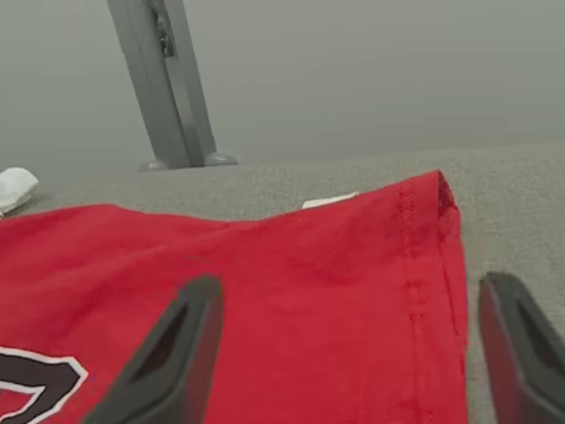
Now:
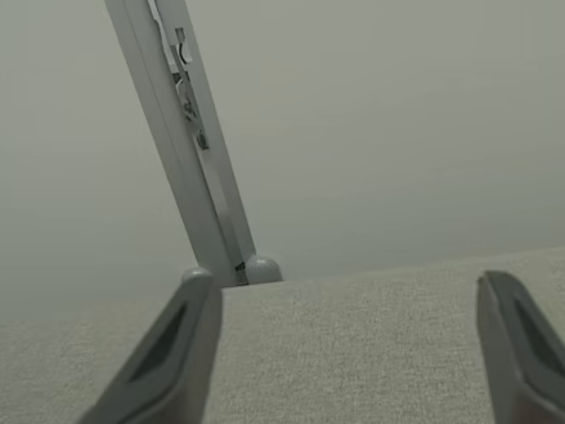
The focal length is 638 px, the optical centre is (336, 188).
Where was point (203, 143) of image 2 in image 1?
[170, 48]
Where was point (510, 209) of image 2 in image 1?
[474, 128]
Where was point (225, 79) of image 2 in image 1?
out of view
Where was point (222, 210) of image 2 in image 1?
[186, 116]
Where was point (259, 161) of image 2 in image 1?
[226, 66]
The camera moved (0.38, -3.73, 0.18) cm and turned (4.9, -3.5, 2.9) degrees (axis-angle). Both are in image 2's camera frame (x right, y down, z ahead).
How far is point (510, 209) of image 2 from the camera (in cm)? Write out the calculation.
Same point in image 1: (474, 128)
Lens distortion: small
With the camera's turn undone = (474, 128) rotated by (-4.9, 3.5, -2.9) degrees = (513, 174)
Shift in y = 174 - 209 = -35 px
Pixels from centre = 174 - 188 = -14 px
Depth = (focal length * move down - pixels from centre * move ahead) / shift = (638 * (-3.73) - (-14) * 0.18) / (-35) = (-2379.74 - (-2.52)) / (-35) = -2377.22 / (-35) = 67.9 cm
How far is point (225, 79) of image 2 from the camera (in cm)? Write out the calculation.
Same point in image 1: out of view, so can't triangulate
Depth by eye ≈ 65.1 cm
